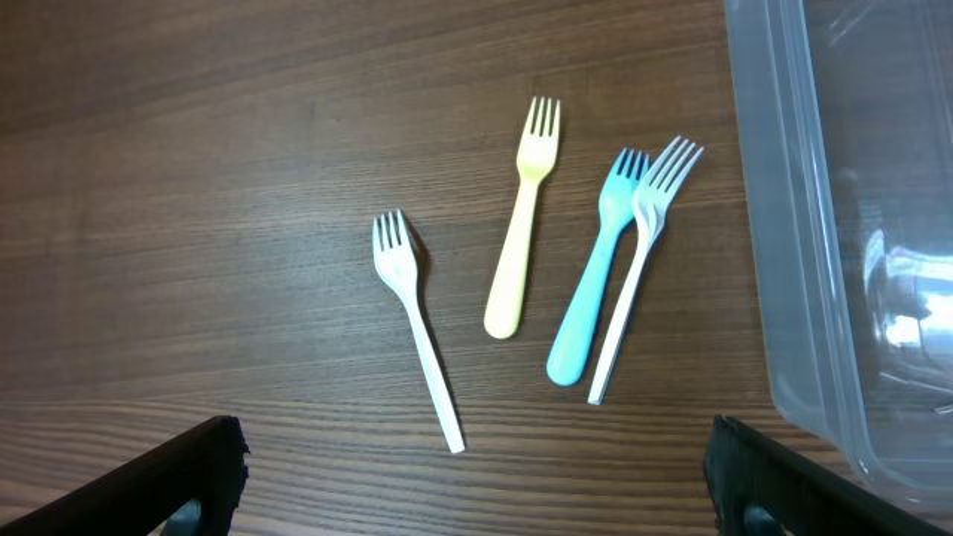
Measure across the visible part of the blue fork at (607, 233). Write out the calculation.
Physical size: about 15.8 cm
Opposite edges: (560, 384), (634, 152)
Size in the image = sqrt((634 - 560)^2 + (384 - 152)^2) = 244 px
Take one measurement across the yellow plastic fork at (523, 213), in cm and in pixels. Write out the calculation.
Physical size: about 16.5 cm
Opposite edges: (496, 336), (549, 98)
Size in the image = sqrt((549 - 496)^2 + (336 - 98)^2) = 244 px
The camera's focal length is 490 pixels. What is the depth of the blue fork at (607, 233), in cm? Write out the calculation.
Depth = focal length * physical size / size in the image = 490 * 15.8 / 244 = 31.7 cm
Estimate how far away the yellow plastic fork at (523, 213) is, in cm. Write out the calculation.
Depth = focal length * physical size / size in the image = 490 * 16.5 / 244 = 33.1 cm
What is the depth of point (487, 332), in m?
0.319
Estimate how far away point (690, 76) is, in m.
0.318
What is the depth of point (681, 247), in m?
0.304
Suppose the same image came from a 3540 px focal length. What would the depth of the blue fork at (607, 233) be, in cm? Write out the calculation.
Depth = focal length * physical size / size in the image = 3540 * 15.8 / 244 = 229.2 cm
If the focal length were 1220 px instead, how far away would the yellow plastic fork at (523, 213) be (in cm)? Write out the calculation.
Depth = focal length * physical size / size in the image = 1220 * 16.5 / 244 = 82.5 cm
